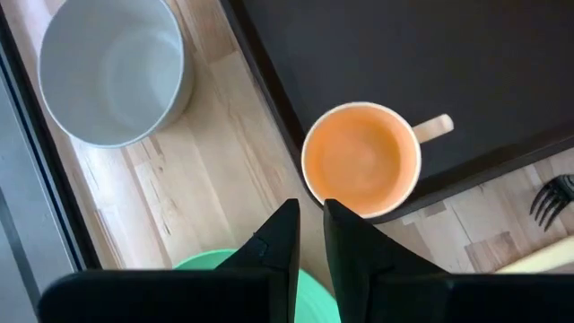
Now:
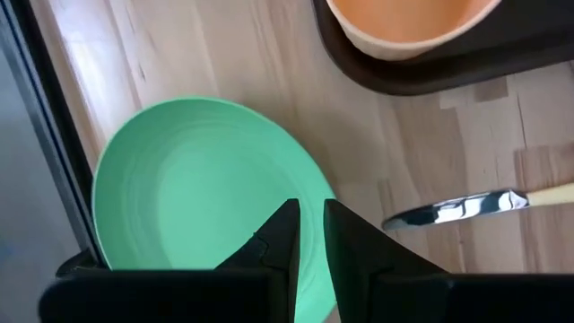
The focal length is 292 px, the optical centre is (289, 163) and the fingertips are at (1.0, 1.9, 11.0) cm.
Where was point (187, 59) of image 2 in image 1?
[205, 215]
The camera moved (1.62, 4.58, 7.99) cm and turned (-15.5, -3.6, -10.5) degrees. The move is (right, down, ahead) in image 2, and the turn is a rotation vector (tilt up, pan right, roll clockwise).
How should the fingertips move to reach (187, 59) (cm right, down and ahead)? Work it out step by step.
Match in image 1: (205, 215)
Lens distortion: small
Corrected for the turn = (205, 215) rotated by (15.5, 3.6, 10.5) degrees = (224, 121)
Parallax in y = 121 - 59 = 62 px
Pixels from centre = 121 - 163 = -42 px
Depth = (focal length * move down - pixels from centre * move ahead) / parallax = (292 * 4.58 - (-42) * 7.99) / 62 = (1337.36 - (-335.58)) / 62 = 1672.94 / 62 = 27.0 cm
Right of the camera ≈ -9.5 cm
Down from the camera ≈ -9.8 cm
Offset = (right, down, depth) - fingertips = (-9.5, -9.8, 27.0) - (1.0, 1.9, 11.0) = (-10.5, -11.7, 16.0) cm
Would the fingertips close on that exact spot? no
